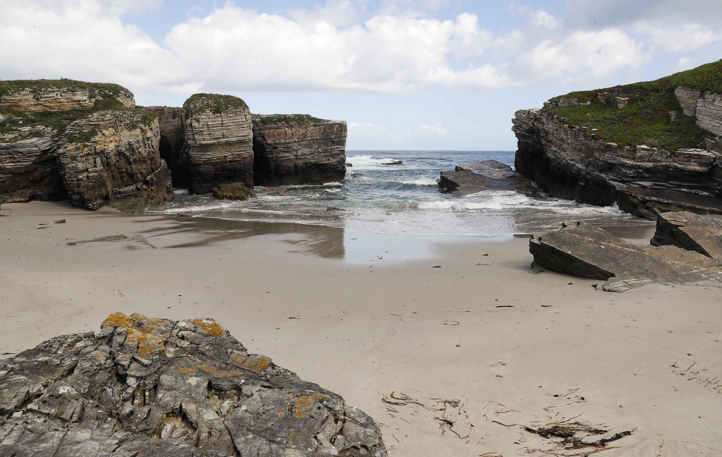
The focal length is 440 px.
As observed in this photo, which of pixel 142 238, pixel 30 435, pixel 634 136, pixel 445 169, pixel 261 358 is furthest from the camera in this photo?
pixel 445 169

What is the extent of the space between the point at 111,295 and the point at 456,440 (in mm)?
5492

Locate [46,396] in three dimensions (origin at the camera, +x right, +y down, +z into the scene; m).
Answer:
(-1.68, 0.90, 2.36)

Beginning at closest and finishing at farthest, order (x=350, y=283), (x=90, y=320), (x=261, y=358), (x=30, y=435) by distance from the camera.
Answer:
(x=30, y=435) → (x=261, y=358) → (x=90, y=320) → (x=350, y=283)

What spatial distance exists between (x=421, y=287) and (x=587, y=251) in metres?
3.08

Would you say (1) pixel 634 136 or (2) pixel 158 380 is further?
(1) pixel 634 136

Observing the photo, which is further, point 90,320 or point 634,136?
point 634,136

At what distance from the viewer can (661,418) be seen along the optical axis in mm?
3207

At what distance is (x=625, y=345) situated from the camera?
4508 millimetres

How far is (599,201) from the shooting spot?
19203 mm

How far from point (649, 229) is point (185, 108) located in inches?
797

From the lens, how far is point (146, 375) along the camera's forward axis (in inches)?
107

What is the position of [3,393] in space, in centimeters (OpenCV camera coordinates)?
(-184, 85, 226)

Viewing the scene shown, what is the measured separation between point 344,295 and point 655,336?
3989mm

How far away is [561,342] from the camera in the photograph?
4.67m

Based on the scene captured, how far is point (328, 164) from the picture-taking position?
28.9 meters

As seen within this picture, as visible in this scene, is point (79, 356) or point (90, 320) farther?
point (90, 320)

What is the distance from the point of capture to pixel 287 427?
8.13 feet

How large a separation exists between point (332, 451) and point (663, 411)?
8.53 ft

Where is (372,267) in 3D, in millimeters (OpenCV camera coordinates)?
(222, 778, 8859)

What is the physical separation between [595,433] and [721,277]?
5557 millimetres

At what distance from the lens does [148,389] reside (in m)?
2.62

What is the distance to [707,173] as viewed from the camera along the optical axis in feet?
53.7
